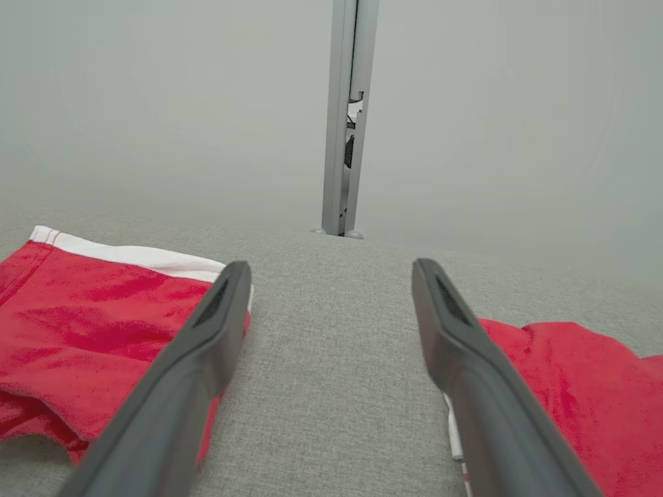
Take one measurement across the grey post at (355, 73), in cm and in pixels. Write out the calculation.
Real size ≈ 5.5 cm
Opposite edges: (330, 72), (371, 75)
Size in the image = √((371 − 330)² + (75 − 72)²) = 41 px
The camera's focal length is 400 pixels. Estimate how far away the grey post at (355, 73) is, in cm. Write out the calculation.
Depth = focal length × real size ÷ size in the image = 400 × 5.5 ÷ 41 = 53.7 cm
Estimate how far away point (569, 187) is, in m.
0.555
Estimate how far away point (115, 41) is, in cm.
56.8
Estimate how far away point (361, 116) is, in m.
0.556
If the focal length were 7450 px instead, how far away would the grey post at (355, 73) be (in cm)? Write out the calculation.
Depth = focal length × real size ÷ size in the image = 7450 × 5.5 ÷ 41 = 999.4 cm
